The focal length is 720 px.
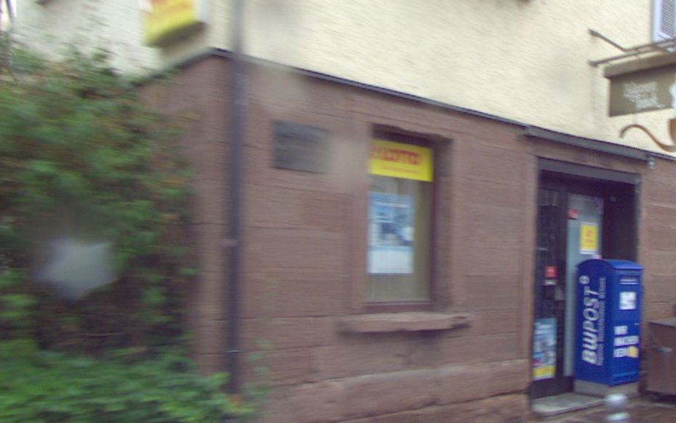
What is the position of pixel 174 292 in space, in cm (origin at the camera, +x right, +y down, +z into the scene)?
(-107, 53, 494)

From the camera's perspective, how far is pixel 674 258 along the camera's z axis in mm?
7839

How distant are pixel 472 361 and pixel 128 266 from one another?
278 centimetres

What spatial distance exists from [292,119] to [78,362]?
6.41 ft

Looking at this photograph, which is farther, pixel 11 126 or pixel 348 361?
pixel 348 361

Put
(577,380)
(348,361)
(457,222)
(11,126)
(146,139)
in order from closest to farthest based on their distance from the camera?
(11,126)
(146,139)
(348,361)
(457,222)
(577,380)

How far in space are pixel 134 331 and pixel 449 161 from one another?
8.92 ft

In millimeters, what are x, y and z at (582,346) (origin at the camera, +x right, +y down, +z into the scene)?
(2544, 1344, 7142)

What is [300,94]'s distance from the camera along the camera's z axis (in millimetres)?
4980

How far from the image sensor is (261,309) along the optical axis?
4749mm

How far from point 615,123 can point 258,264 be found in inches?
171

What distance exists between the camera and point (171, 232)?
476cm

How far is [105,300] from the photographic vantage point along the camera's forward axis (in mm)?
4901

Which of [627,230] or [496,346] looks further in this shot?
[627,230]

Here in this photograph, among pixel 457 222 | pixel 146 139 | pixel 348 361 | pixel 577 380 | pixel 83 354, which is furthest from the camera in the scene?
pixel 577 380

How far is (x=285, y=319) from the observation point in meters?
4.84

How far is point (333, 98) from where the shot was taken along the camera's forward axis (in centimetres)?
516

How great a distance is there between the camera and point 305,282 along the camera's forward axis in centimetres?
495

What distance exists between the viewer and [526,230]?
6337 millimetres

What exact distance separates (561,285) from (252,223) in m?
3.68

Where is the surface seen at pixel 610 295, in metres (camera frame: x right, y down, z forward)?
(2.75, 0.80, 6.92)

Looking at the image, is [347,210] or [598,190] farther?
[598,190]

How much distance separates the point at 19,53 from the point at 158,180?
0.99 metres
